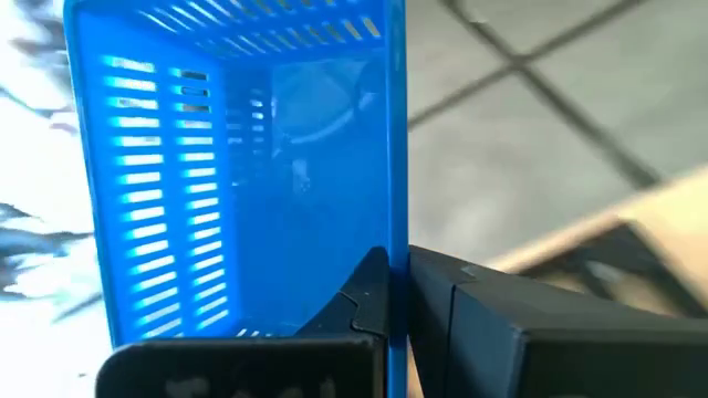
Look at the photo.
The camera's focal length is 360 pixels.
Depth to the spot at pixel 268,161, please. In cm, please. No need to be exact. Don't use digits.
Nineteen centimetres

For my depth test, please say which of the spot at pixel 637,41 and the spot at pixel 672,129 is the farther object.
The spot at pixel 637,41

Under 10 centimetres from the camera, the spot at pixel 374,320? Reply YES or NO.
YES

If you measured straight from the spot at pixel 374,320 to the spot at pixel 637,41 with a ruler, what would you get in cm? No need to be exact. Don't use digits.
One hundred eighty-nine centimetres

